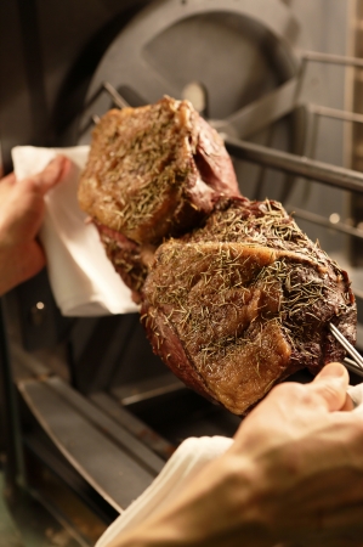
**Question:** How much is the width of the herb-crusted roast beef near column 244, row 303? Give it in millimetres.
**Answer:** 143 millimeters

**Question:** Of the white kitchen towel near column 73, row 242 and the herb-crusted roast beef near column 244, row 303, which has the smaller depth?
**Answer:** The herb-crusted roast beef

